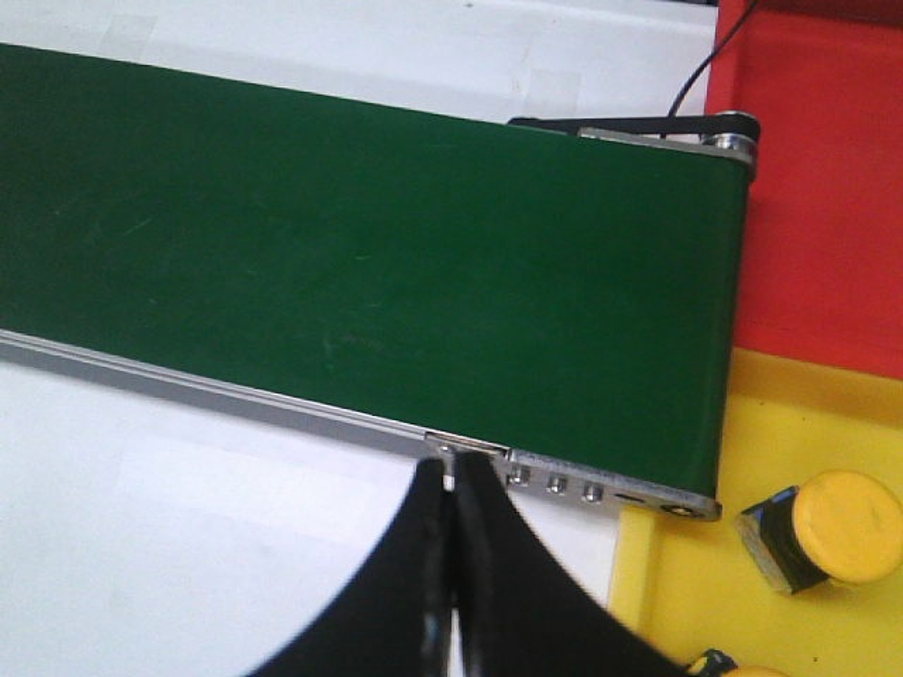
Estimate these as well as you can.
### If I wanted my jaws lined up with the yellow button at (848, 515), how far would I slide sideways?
That's 5.3 inches to the right.

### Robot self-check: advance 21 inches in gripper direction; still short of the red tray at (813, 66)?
no

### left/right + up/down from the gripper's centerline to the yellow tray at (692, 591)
Go 4.1 inches to the right and 5.8 inches down.

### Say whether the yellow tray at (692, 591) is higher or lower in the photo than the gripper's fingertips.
The yellow tray at (692, 591) is lower in the photo.

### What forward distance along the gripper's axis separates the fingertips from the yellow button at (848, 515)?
4.2 inches forward.

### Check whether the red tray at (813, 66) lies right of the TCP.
yes

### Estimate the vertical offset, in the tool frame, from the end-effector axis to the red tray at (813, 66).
The gripper's vertical error to the red tray at (813, 66), expressed in its own frame, is 2.6 inches up.

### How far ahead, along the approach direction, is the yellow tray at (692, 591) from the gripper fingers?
About 5.9 inches, forward only.

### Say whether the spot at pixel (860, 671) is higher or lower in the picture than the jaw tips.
In the picture, the spot at pixel (860, 671) appears lower than the jaw tips.

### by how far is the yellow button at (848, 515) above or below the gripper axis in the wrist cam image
Estimate: 3.0 inches down.

